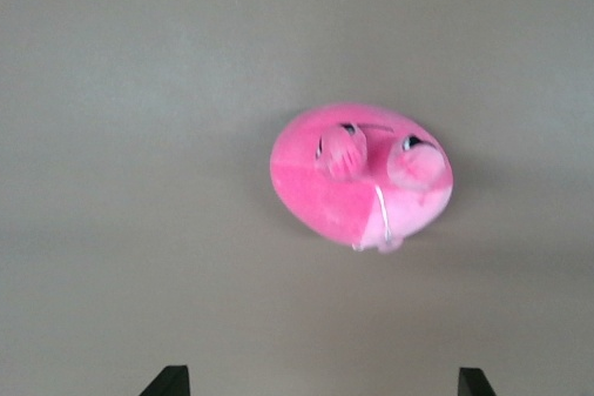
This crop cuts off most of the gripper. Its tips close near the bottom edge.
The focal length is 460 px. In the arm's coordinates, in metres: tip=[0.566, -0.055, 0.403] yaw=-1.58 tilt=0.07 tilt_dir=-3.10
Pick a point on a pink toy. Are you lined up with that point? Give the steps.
Pink toy: pixel (357, 170)
Going straight down, the gripper lands at: (341, 237)
Offset right in the picture ≈ 0.016 m
Offset up in the picture ≈ 0.069 m
Picture right, in the arm's axes = (cos(yaw), sin(yaw)) = (cos(-1.58), sin(-1.58)) = (-0.009, -1.000)
Picture up, in the arm's axes = (-sin(yaw), cos(yaw)) = (1.000, -0.009)
Move = offset right × picture right + offset up × picture up = 0.016 × (-0.009, -1.000) + 0.069 × (1.000, -0.009) = (0.069, -0.017) m
New position = tip + move = (0.566, -0.055) + (0.069, -0.017) = (0.635, -0.072) m
Distance to move = √(0.069² + (-0.017)²) = 0.071 m
Lined up (within 0.02 m)? 0.071 ≥ 0.02, so no
